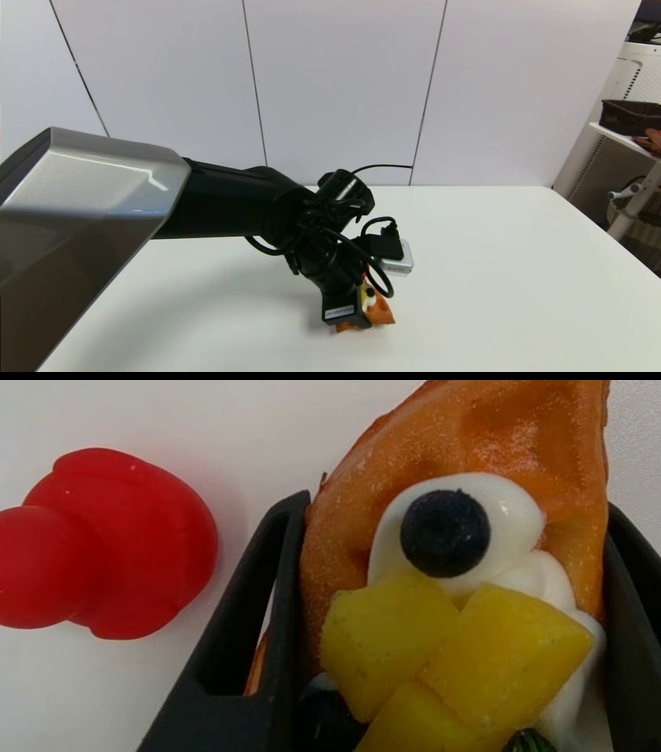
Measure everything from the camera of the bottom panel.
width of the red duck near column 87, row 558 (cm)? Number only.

4.6

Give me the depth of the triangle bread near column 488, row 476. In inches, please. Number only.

3.9

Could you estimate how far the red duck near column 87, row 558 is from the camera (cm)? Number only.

12.3

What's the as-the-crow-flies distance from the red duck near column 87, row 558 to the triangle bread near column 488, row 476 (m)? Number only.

0.087

